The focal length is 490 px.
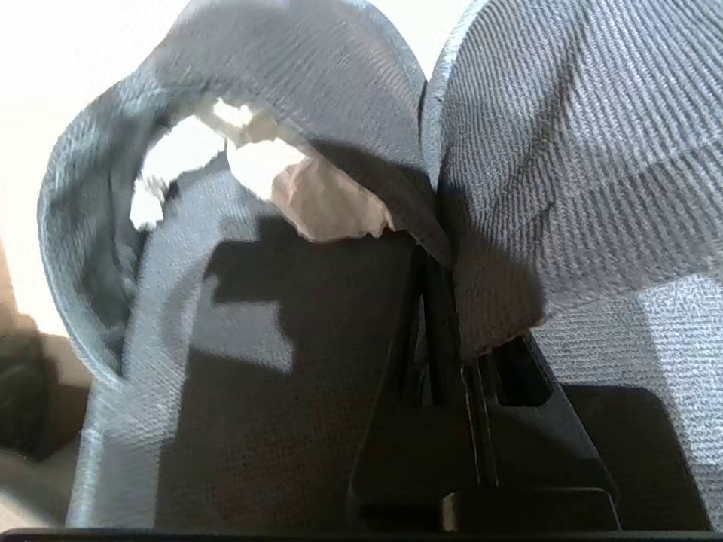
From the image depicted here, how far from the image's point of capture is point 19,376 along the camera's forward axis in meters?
0.42

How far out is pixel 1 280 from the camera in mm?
455

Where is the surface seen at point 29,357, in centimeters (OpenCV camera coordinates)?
(-29.0, 7.6, 45.4)

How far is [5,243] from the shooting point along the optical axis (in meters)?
0.45

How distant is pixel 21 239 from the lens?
44.3 centimetres

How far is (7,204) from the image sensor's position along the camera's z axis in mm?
434

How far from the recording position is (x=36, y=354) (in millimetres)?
464

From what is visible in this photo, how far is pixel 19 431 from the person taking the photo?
406 millimetres

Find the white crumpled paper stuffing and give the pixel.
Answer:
(251, 144)

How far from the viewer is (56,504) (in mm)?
294
